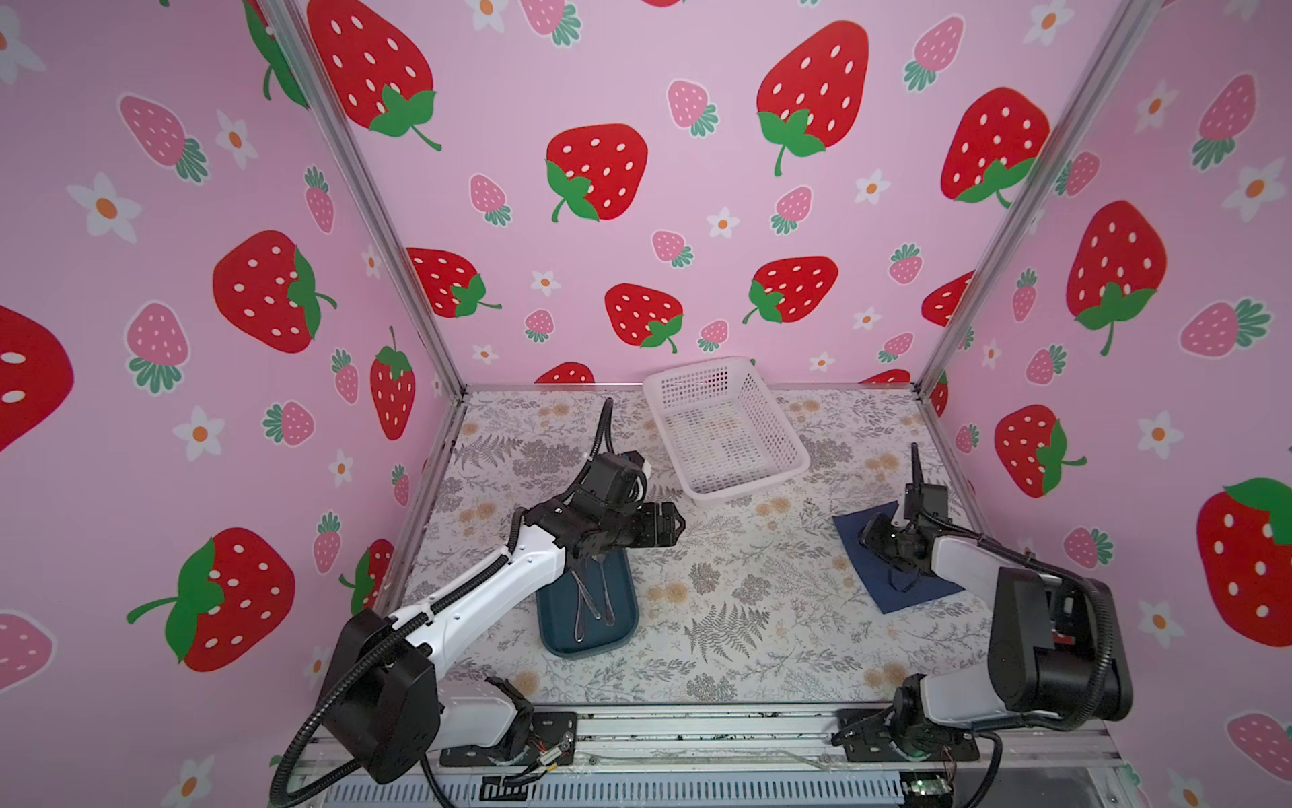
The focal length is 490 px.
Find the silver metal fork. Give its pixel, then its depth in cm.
(583, 599), 89.1 cm
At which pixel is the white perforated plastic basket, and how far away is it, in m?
(725, 435), 1.138 m
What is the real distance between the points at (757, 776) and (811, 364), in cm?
87.8
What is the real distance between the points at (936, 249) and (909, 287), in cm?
9.1
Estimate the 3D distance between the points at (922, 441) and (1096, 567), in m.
0.424
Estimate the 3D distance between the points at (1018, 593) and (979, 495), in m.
0.710
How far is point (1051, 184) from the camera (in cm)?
87.1
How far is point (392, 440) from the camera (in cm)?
99.6
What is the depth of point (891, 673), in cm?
81.6
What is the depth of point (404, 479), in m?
1.039
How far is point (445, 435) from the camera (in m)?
1.217
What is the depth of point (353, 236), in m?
0.915
